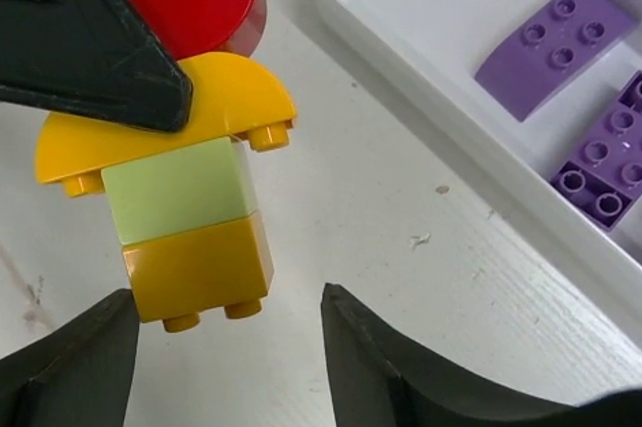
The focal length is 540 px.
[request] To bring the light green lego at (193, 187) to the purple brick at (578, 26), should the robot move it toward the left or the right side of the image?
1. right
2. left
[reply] 1. right
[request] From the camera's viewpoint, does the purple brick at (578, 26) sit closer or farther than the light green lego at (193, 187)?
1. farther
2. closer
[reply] 1. farther
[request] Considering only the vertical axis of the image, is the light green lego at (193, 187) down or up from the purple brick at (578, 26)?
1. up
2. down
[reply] 2. down
